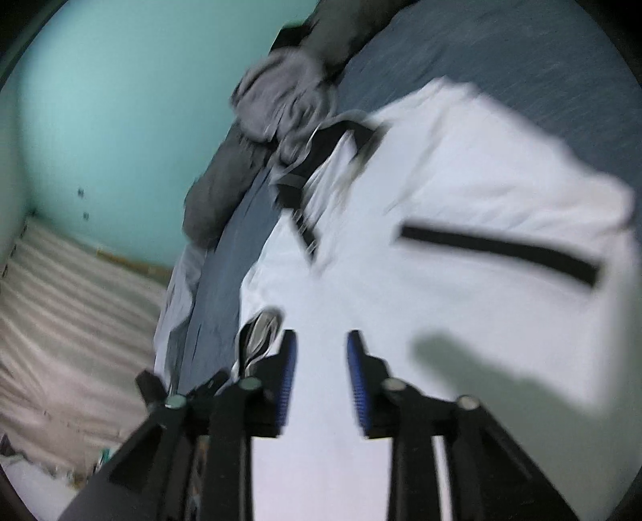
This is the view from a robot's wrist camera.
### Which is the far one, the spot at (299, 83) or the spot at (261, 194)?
The spot at (261, 194)

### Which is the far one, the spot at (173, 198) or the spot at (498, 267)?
The spot at (173, 198)

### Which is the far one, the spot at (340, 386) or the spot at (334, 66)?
The spot at (334, 66)

